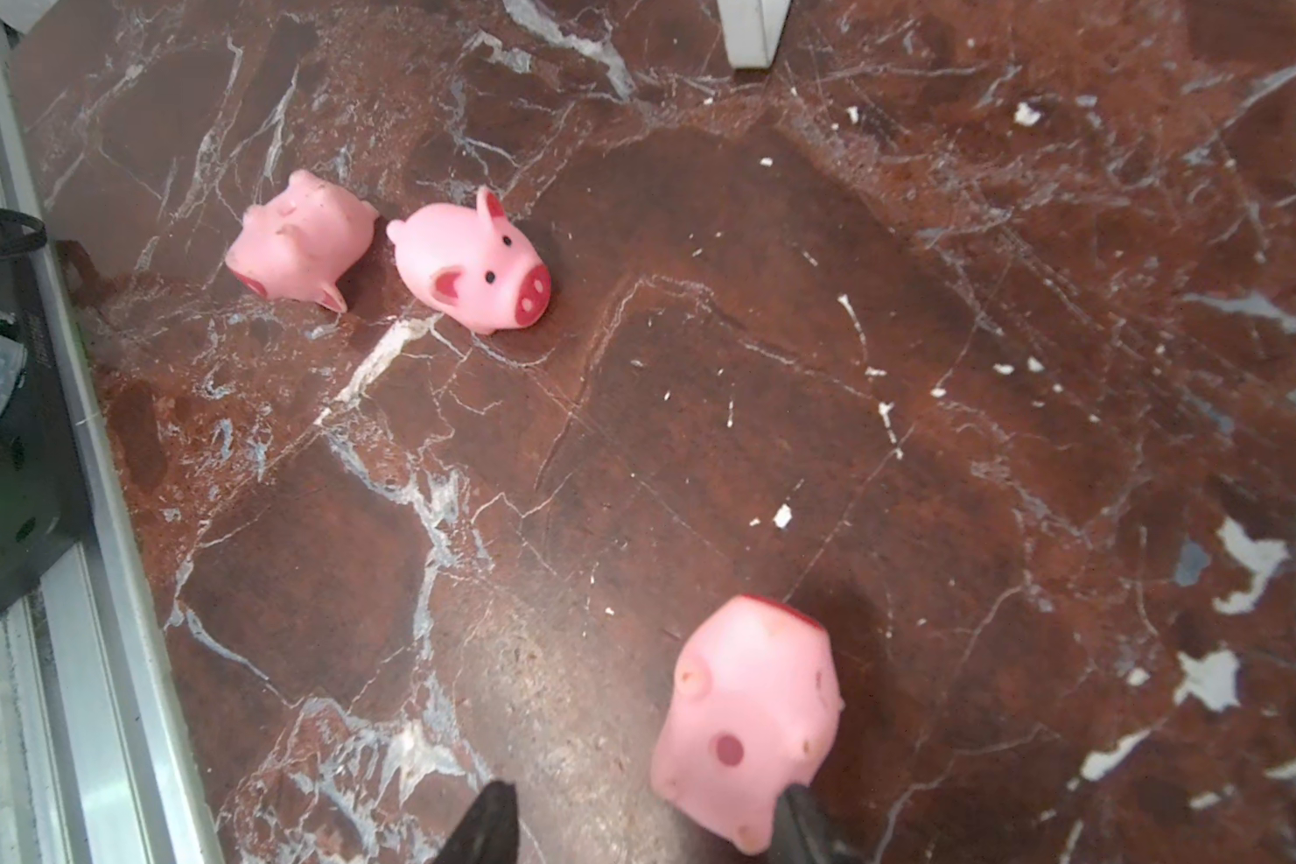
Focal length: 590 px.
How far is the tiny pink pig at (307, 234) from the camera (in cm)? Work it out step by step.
Physical size: about 4.0 cm
Endpoints: (278, 299), (331, 183)
Size in pixels = sqrt((331 - 278)^2 + (299 - 183)^2) = 128 px
Distance = focal length * physical size / size in pixels = 590 * 4.0 / 128 = 18.4 cm
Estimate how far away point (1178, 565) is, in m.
0.117
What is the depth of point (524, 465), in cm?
17.1
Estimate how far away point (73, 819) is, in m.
0.189
